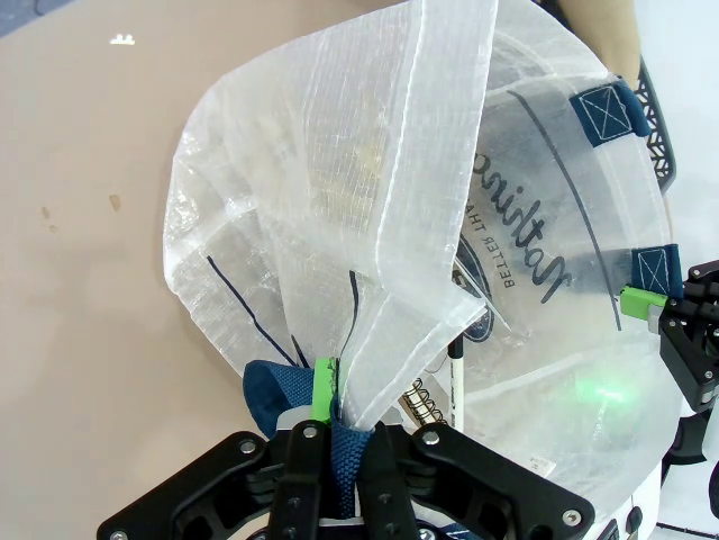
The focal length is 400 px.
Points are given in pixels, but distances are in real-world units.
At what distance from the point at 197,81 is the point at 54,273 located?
18.9 cm

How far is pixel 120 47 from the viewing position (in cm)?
24.6

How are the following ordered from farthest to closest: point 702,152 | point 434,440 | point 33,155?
1. point 702,152
2. point 33,155
3. point 434,440

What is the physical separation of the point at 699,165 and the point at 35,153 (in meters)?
1.454

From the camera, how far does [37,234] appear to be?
23.2cm

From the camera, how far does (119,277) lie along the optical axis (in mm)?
266

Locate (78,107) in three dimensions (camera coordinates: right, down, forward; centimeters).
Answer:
(-22.7, -14.3, 23.7)

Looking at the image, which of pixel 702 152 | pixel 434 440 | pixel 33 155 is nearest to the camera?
pixel 434 440

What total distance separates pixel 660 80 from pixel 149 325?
1348 mm

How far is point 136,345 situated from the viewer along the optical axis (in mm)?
273

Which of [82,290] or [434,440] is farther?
[82,290]

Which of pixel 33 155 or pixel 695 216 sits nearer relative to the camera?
pixel 33 155

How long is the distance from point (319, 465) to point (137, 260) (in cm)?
25.1

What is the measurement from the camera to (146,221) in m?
0.273

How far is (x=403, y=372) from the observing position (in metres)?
0.108

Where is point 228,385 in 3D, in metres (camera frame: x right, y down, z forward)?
(-0.112, 0.076, 0.307)

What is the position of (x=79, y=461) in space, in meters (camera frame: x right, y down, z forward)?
(-0.233, 0.138, 0.248)

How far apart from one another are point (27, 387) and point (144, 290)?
13.0cm

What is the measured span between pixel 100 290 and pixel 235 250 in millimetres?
111

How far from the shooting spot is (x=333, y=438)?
10.7 cm

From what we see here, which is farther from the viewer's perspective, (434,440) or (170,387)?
(170,387)

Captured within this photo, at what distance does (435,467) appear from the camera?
0.099 metres

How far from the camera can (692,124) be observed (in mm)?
843
